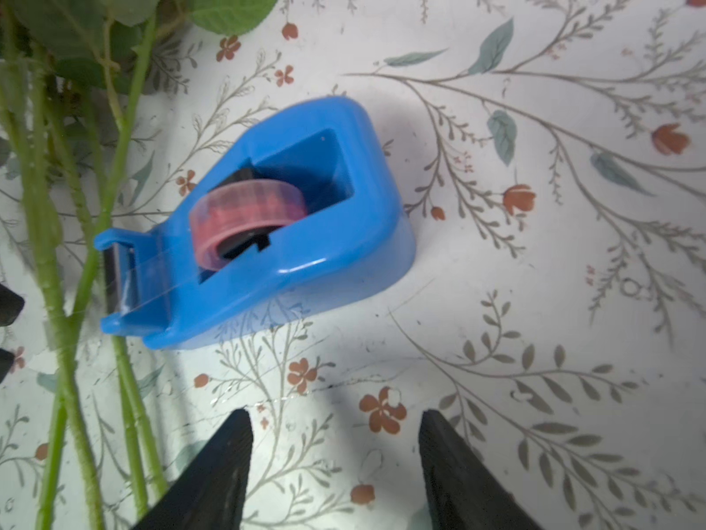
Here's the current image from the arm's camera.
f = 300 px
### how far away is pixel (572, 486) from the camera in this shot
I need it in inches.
4.0 in

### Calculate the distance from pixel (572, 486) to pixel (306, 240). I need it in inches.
4.5 in

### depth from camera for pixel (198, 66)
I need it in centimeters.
17.1 cm

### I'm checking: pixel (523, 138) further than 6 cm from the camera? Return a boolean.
true

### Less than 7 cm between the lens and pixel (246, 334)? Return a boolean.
false

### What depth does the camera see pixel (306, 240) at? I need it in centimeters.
8.4 cm

